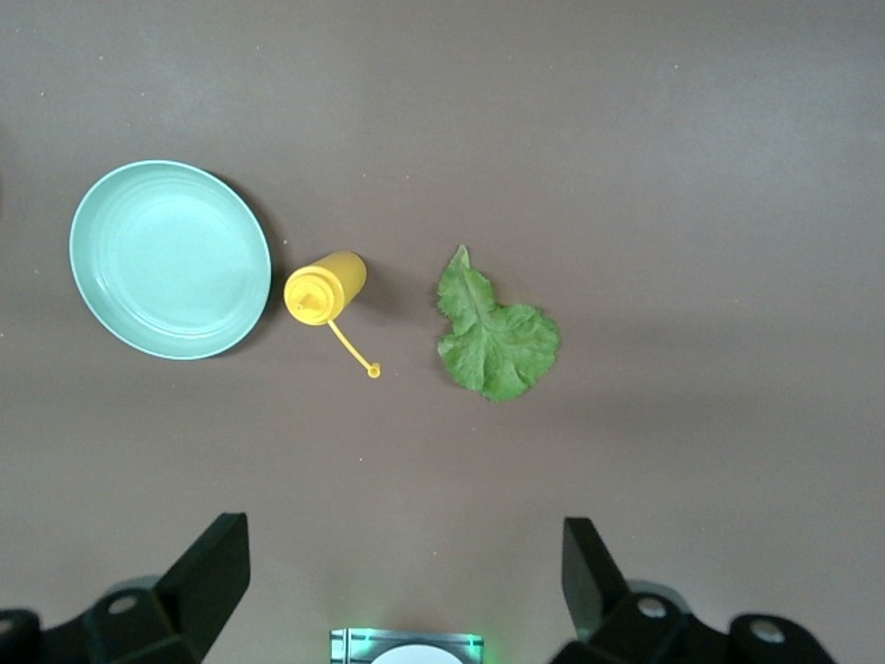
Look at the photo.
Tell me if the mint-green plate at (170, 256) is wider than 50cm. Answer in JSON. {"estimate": false}
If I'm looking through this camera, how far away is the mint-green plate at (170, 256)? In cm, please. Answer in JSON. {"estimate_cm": 54.7}
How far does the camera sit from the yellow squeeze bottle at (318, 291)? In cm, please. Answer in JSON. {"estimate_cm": 40.7}
